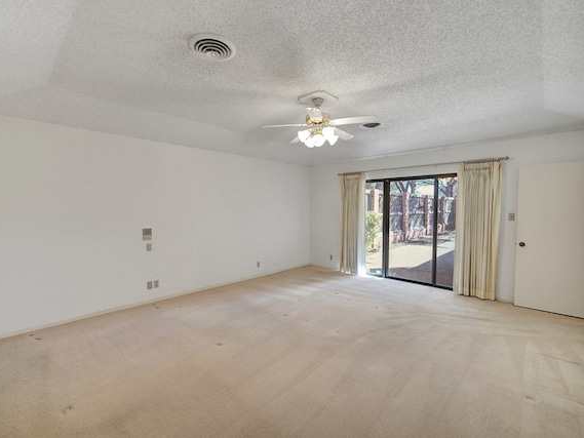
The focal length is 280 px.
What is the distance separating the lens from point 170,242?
450 cm

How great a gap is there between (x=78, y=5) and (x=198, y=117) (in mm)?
1995

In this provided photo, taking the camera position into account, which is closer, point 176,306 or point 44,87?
point 44,87

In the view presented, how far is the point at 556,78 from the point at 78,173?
5197 mm

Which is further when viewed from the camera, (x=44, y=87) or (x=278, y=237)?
(x=278, y=237)

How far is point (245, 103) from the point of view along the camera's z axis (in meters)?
3.03

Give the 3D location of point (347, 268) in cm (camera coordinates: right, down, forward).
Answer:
(125, 112, 625)

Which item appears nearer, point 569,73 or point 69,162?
point 569,73

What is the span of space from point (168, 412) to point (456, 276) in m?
4.68

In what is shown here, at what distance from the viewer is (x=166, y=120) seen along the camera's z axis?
3.64m

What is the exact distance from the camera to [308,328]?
11.1ft

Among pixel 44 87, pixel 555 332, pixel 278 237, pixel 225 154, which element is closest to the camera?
pixel 44 87

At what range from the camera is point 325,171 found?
6.71 m

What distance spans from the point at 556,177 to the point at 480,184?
894 millimetres

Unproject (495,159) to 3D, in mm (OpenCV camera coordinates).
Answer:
(3196, -937, 4359)

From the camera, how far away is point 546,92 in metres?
2.67

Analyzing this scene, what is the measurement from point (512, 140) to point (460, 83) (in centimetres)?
253

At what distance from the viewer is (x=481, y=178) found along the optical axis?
14.8ft

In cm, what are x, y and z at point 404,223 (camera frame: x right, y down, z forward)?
(242, 9, 593)

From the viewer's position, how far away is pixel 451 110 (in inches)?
126

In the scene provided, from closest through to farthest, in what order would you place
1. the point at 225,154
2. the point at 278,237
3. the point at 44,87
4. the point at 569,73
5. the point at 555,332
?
the point at 569,73 < the point at 44,87 < the point at 555,332 < the point at 225,154 < the point at 278,237

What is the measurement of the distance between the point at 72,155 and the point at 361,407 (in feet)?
14.0

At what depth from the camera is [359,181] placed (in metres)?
5.97
